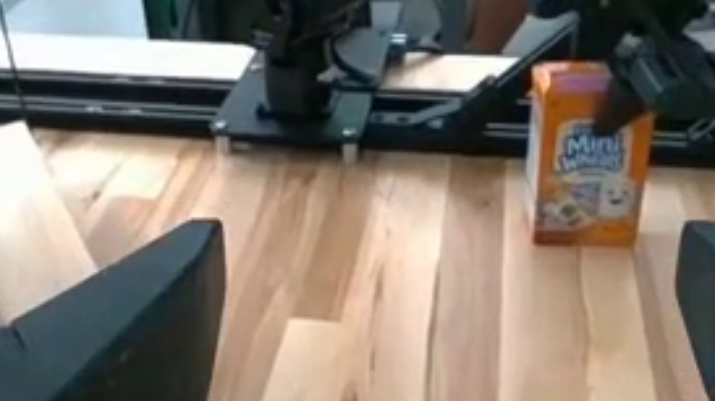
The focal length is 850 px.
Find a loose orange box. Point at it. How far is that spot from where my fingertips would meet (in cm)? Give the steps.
Where the fingertips would meet: at (464, 262), depth: about 11.0 cm
Loose orange box: at (585, 150), depth: about 56.7 cm
Ahead = object depth - fingertip depth = 56.7 - 11.0 = 45.7 cm
Right of the fingertips: about 12.3 cm
Down from the fingertips: about 0.5 cm
Straight-line distance = sqrt(ahead^2 + right^2 + down^2) = sqrt(45.7^2 + 12.3^2 + 0.5^2) = 47.3 cm
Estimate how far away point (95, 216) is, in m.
0.640
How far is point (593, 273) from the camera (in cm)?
57.6
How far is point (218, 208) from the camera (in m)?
0.650
